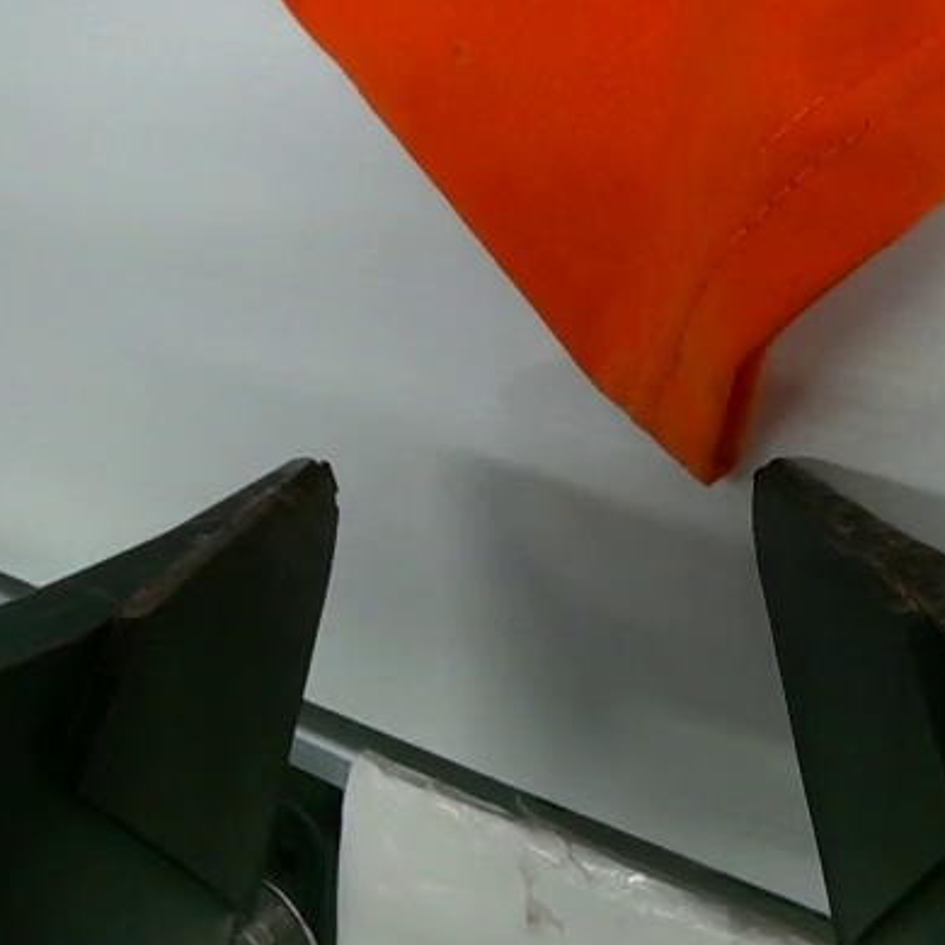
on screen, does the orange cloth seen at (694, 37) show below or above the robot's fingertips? above
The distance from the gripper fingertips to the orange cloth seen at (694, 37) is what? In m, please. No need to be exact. 0.07 m
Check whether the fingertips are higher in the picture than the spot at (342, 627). yes
